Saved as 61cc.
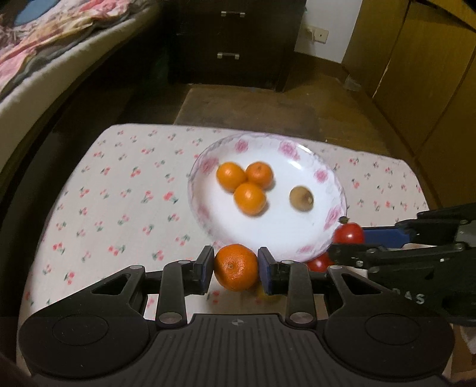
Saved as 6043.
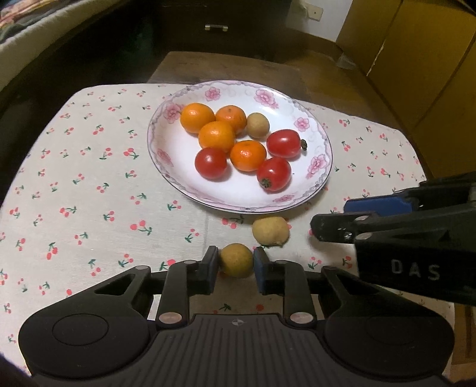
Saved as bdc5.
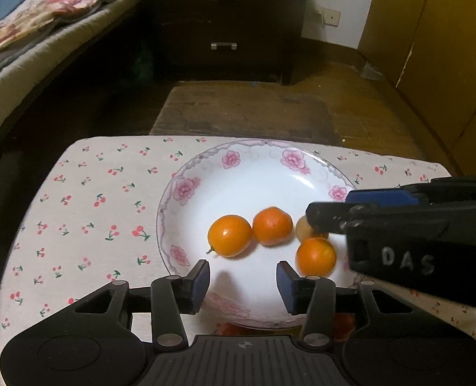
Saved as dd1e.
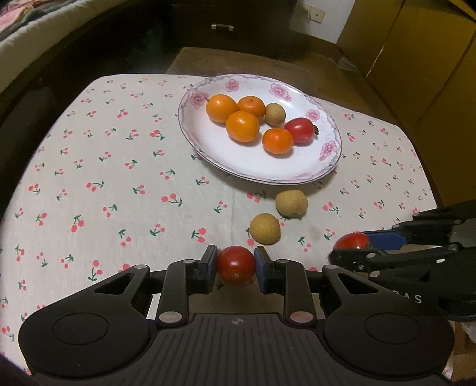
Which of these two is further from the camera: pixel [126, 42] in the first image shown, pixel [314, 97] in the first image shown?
Pixel [314, 97] in the first image shown.
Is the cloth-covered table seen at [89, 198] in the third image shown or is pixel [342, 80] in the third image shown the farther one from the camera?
Pixel [342, 80] in the third image shown.
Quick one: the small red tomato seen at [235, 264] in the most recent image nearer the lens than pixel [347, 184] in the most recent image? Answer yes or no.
Yes.
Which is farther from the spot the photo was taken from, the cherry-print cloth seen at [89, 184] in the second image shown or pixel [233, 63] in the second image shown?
Pixel [233, 63] in the second image shown.
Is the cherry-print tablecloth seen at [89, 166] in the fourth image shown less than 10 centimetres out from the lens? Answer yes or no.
No.
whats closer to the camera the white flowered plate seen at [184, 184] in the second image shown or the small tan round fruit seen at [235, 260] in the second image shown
The small tan round fruit.
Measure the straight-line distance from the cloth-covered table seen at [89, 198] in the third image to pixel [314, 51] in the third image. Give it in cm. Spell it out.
One hundred thirty-three centimetres.
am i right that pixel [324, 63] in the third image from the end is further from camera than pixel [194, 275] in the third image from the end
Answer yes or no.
Yes.
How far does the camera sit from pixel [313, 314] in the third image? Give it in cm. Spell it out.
Seven centimetres.
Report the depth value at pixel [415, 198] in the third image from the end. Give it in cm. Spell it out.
Eleven centimetres.
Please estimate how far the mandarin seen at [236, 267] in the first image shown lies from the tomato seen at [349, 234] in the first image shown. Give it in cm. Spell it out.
Ten centimetres.
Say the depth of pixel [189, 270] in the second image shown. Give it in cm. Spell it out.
Eleven centimetres.
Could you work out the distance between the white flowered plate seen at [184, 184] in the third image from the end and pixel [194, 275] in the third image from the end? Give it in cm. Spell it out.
Nine centimetres.
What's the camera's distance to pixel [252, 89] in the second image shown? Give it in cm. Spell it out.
Twenty-six centimetres.
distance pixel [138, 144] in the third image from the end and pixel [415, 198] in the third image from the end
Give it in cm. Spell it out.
Twenty-six centimetres.
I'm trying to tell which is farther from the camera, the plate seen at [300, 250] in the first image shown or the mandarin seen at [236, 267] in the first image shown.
The plate.
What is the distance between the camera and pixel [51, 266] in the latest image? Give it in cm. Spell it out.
Fourteen centimetres.
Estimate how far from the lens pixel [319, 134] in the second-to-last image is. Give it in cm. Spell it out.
Thirty-four centimetres.
